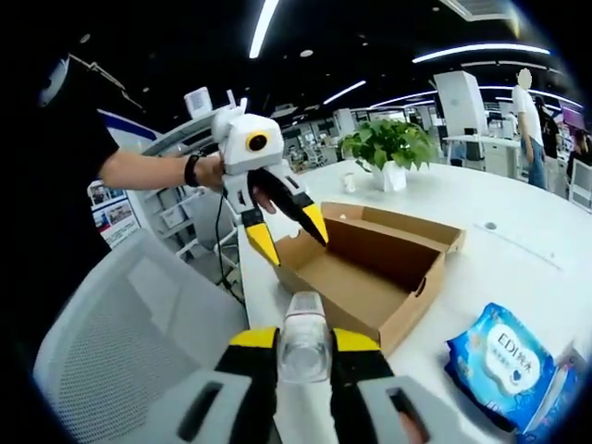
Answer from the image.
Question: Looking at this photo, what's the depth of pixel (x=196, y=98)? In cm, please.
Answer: Pixel (x=196, y=98) sits about 164.8 cm away.

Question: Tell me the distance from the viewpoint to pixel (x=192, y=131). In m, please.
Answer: 1.991 m, roughly.

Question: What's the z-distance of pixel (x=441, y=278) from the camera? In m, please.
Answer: 0.231 m.

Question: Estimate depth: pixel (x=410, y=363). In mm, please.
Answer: Roughly 186 mm.

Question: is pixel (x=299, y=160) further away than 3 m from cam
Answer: Yep

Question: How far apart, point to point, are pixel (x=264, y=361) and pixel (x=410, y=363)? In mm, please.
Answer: Best guess: 223 mm.

